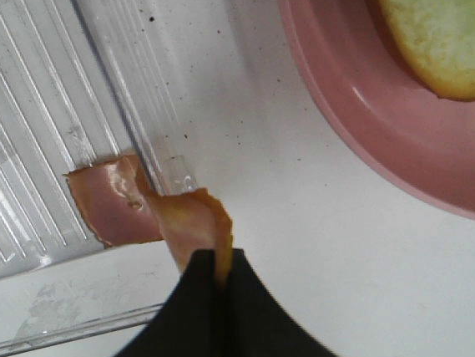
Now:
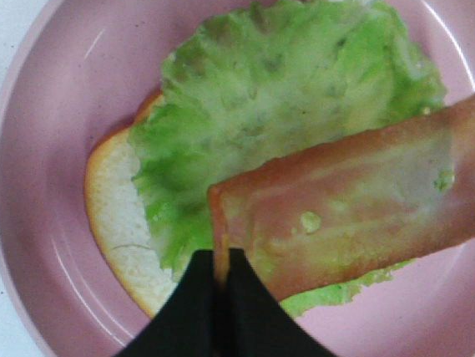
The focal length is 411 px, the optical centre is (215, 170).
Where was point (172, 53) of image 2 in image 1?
out of view
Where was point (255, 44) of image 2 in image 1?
out of view
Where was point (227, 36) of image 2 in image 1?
out of view
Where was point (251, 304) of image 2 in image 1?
on the gripper
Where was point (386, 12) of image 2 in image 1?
out of view
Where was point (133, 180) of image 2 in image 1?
out of view
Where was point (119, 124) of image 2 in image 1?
out of view
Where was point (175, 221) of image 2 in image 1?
out of view
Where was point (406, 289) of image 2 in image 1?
out of view
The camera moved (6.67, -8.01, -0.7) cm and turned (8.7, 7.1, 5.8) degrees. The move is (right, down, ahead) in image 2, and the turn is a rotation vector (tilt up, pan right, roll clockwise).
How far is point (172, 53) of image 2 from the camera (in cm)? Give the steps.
Same point in image 1: out of view, so can't triangulate
Depth by eye ≈ 13.7 cm
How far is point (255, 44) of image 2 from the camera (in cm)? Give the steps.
Same point in image 1: out of view, so can't triangulate
Depth by eye ≈ 13.5 cm
